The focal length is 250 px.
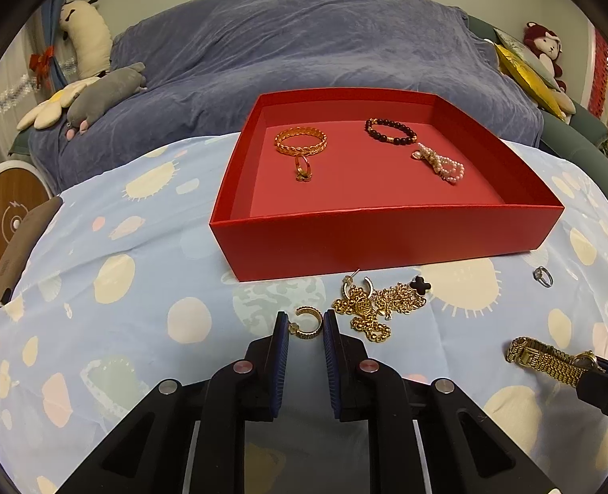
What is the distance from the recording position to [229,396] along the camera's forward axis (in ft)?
0.201

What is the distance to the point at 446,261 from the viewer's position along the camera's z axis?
14.3 centimetres

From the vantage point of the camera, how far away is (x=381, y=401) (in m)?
0.058

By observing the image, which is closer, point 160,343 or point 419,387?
point 419,387

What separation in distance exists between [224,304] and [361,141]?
22.0cm

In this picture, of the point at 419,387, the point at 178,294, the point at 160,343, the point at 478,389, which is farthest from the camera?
the point at 178,294

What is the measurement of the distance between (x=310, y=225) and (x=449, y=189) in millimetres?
157

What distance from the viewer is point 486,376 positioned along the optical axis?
0.305 ft

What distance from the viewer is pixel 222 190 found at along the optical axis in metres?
0.127

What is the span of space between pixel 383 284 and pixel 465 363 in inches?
2.64

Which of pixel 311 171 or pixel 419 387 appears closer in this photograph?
pixel 419 387

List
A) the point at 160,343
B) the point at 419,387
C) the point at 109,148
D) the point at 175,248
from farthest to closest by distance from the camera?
the point at 109,148 > the point at 175,248 > the point at 160,343 > the point at 419,387

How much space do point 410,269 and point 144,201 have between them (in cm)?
24.4

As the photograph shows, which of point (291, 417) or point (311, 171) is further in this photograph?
point (311, 171)

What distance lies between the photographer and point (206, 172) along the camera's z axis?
232 millimetres

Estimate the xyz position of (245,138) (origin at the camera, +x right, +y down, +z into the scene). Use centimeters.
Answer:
(-4.8, -9.0, 18.6)

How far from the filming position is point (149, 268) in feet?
0.505

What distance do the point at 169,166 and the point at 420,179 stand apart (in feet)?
0.890

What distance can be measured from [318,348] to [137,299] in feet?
0.407

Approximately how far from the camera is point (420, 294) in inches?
5.13

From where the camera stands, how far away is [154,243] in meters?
0.171

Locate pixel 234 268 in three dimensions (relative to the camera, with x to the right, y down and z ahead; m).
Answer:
(-0.039, 0.012, 0.133)

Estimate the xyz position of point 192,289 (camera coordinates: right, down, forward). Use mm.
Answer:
(-70, 26, 142)
